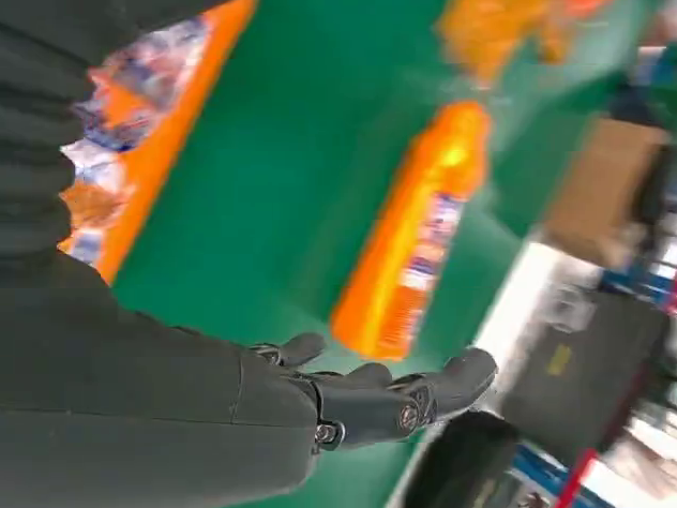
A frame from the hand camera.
Q: Distance from camera to the spot at 477,225 minus distance to the spot at 256,257: what is it?
(A) 246 millimeters
(B) 491 millimeters
(C) 979 millimeters
A: (A)
Q: How far from the camera would you say the spot at 426,322 is?
(A) 2861 millimeters
(B) 633 millimeters
(C) 298 millimeters
(D) 1345 millimeters
A: (B)
Q: Report the depth value at the spot at 625,153.
(A) 701 millimeters
(B) 1405 millimeters
A: (A)
Q: Hey, which is nearer the camera, the spot at 508,169 or the spot at 91,160?
(A) the spot at 91,160
(B) the spot at 508,169
A: (A)
